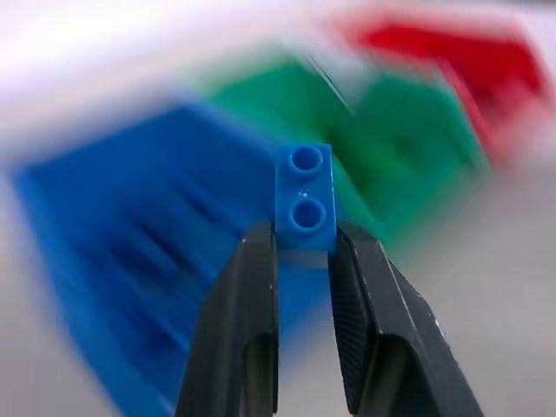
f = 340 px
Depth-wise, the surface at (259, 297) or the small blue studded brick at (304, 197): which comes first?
The surface at (259, 297) sits closer.

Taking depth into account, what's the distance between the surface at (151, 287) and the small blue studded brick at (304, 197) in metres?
Best guess: 0.144 metres.

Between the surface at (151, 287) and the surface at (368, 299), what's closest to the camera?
The surface at (368, 299) is the nearer one.

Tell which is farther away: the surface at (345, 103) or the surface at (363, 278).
Farther: the surface at (345, 103)

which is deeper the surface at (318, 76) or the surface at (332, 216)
I'd go with the surface at (318, 76).

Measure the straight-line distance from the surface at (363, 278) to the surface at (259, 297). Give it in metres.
Looks like 0.020 metres.

